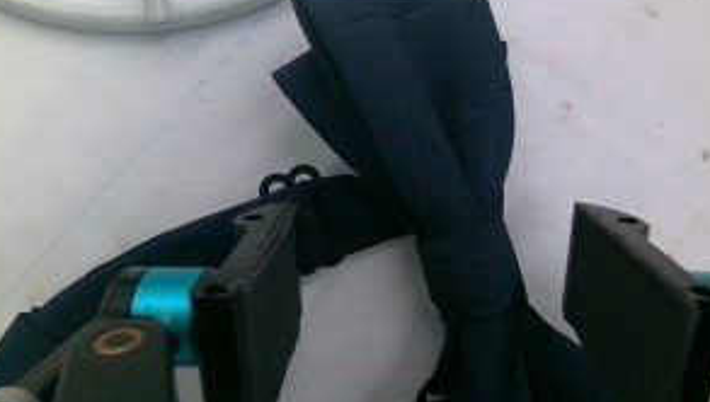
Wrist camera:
**Question:** which is deeper the spot at <78, 98> or the spot at <527, 374>
(A) the spot at <78, 98> (B) the spot at <527, 374>
**Answer:** (A)

**Question:** Please tell me the depth of the spot at <708, 13> as seen from the camera.
(A) 56.7 cm (B) 26.9 cm (C) 12.7 cm
**Answer:** (C)

**Question:** Give me the difference in range between the spot at <657, 221> and the knot seen at <473, 272>, the first being farther.
(A) 4.8 cm (B) 1.2 cm (C) 3.0 cm (D) 1.9 cm
**Answer:** (C)

**Question:** In this picture, how far from the camera is the spot at <10, 282>?
(A) 4.9 cm (B) 17.2 cm (C) 11.3 cm (D) 7.5 cm
**Answer:** (C)

**Question:** Need to know the nearer one: the spot at <447, 90> or the spot at <20, 85>.
(A) the spot at <447, 90> (B) the spot at <20, 85>
**Answer:** (A)

